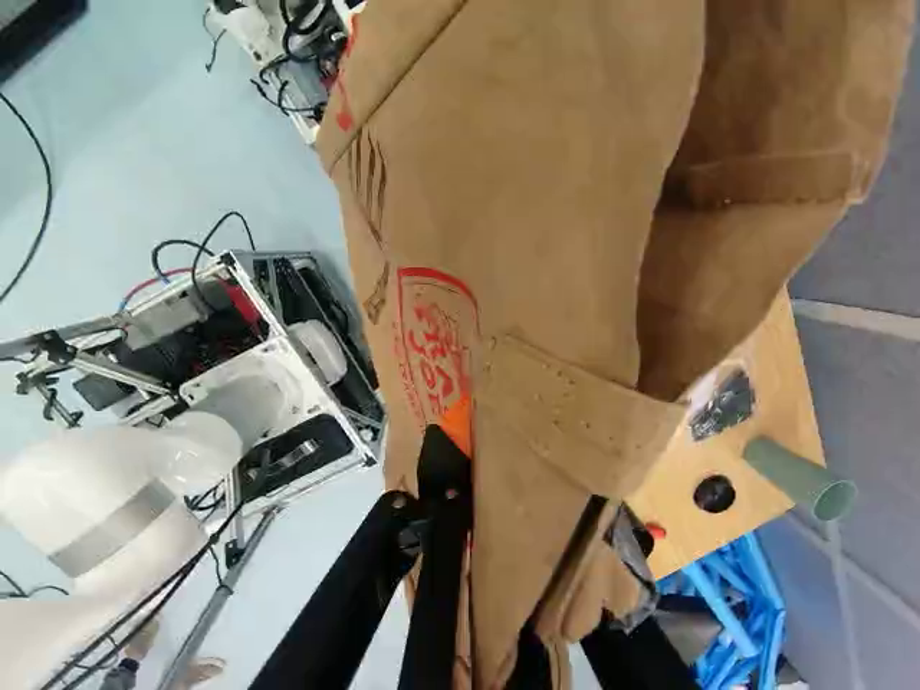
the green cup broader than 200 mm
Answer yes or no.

No.

